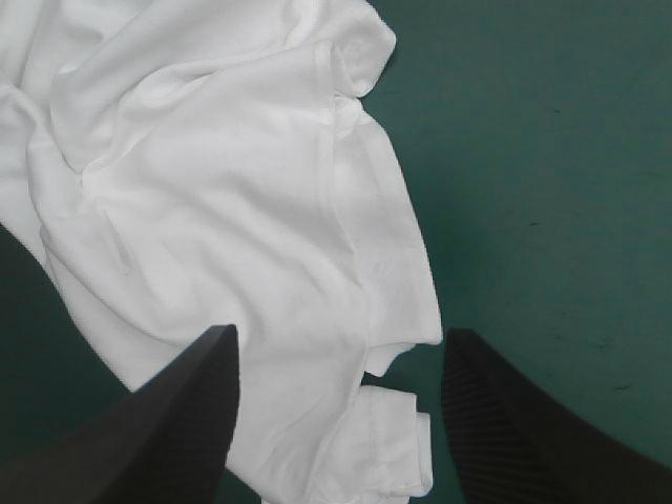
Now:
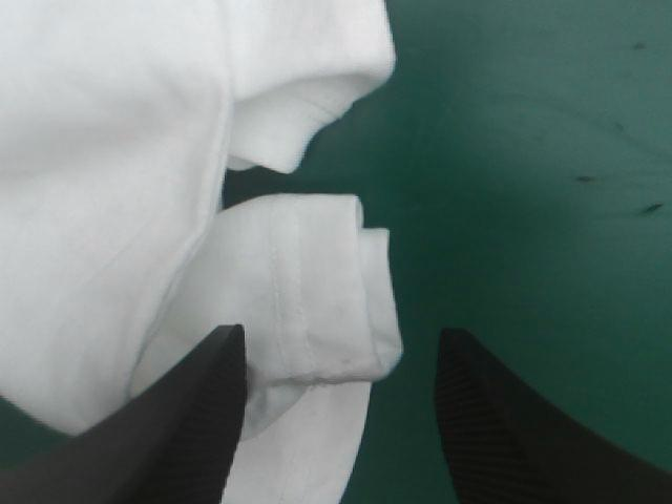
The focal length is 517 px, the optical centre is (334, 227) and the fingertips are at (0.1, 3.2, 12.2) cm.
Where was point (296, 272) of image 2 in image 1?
[383, 431]
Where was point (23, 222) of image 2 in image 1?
[250, 388]
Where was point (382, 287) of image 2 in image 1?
[426, 447]
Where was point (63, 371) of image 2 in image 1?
[276, 470]
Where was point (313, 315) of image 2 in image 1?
[391, 455]
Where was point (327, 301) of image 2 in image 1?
[398, 448]
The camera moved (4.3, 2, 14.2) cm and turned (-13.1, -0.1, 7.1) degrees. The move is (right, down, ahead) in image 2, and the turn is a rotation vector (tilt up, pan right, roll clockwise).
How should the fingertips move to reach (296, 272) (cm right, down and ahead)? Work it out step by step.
Same point in image 1: (383, 431)
Lens distortion: small
Corrected for the turn = (383, 431) rotated by (13.1, 0.1, -7.1) degrees = (397, 297)
Disparity in x = 397 - 296 = 101 px
Pixels from centre = 397 - 334 = 63 px
Depth = (focal length · move right - pixels from centre · move ahead) / disparity = (517 · 4.3 - 63 · 14.2) / 101 = (2223.1 - 894.6) / 101 = 1328.5 / 101 = 13.2 cm
Right of the camera = (x - centre x) · depth / focal length = (296 - 334) · 13.2 / 517 = -1.0 cm
Down from the camera = (y - centre y) · depth / focal length = (272 - 227) · 13.2 / 517 = 1.1 cm
Offset = (right, down, depth) - fingertips = (-1.0, 1.1, 13.2) - (0.1, 3.2, 12.2) = (-1.1, -2.1, 1.0) cm
Between the fingers? no
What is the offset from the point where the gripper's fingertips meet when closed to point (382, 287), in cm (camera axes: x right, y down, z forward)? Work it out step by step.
Same point in image 1: (426, 447)
Lens distortion: small
Corrected for the turn = (426, 447) rotated by (13.1, 0.1, -7.1) degrees = (439, 306)
Disparity in x = 439 - 382 = 57 px
Pixels from centre = 439 - 334 = 105 px
Depth = (focal length · move right - pixels from centre · move ahead) / disparity = (517 · 4.3 - 105 · 14.2) / 57 = (2223.1 - 1491) / 57 = 732.1 / 57 = 12.8 cm
Right of the camera = (x - centre x) · depth / focal length = (382 - 334) · 12.8 / 517 = 1.2 cm
Down from the camera = (y - centre y) · depth / focal length = (287 - 227) · 12.8 / 517 = 1.5 cm
Offset = (right, down, depth) - fingertips = (1.2, 1.5, 12.8) - (0.1, 3.2, 12.2) = (1.1, -1.7, 0.6) cm
Between the fingers? maybe
